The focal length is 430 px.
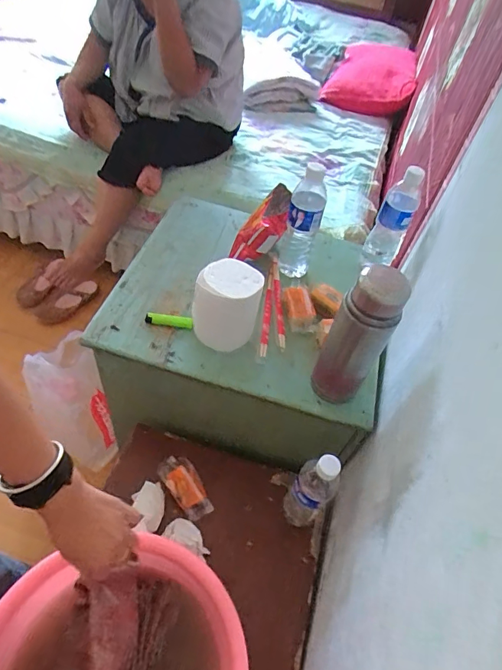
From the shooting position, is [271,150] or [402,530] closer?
[402,530]

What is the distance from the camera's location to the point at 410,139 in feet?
4.316

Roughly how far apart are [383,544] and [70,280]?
1.565 metres

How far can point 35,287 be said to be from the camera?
5.304 ft

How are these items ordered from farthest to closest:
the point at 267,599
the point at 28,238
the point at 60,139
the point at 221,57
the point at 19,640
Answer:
the point at 28,238
the point at 60,139
the point at 221,57
the point at 267,599
the point at 19,640

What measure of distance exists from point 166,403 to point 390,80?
4.958ft

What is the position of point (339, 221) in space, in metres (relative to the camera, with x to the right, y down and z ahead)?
(0.272, -0.348, 1.329)

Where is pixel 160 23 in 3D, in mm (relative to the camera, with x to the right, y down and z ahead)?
(-271, -931, 1289)

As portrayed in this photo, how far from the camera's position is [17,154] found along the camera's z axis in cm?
147.6

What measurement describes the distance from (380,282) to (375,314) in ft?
0.132

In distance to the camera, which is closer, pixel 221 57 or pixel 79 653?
pixel 79 653

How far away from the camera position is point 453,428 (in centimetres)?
43.1

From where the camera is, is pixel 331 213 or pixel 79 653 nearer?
pixel 79 653

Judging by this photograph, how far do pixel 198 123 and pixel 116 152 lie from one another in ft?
0.992

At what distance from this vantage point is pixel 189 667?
57.9cm

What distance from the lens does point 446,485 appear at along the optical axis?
0.410 m

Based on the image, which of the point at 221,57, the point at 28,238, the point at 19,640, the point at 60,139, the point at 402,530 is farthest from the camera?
the point at 28,238

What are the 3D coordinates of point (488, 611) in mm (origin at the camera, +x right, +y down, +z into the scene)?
(155, 180, 282)

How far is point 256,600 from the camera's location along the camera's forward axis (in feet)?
2.354

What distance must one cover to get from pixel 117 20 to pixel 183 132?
37.7 cm

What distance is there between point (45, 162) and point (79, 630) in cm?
138.2

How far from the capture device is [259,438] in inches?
32.14

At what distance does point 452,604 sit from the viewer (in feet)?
1.070
